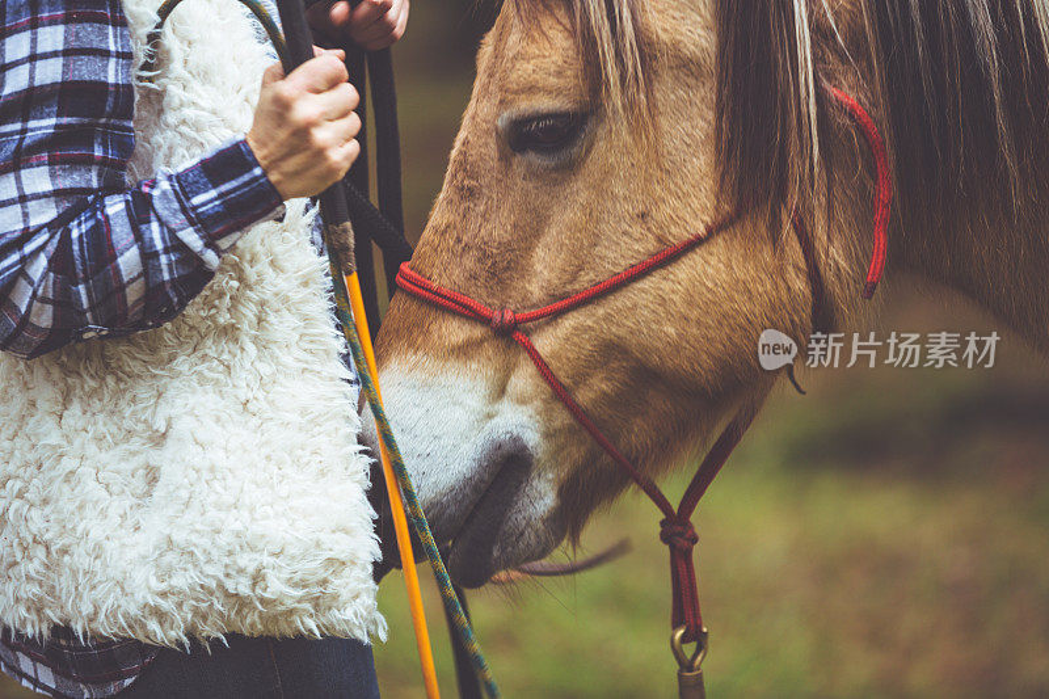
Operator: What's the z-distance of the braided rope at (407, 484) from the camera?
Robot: roughly 87.0 cm
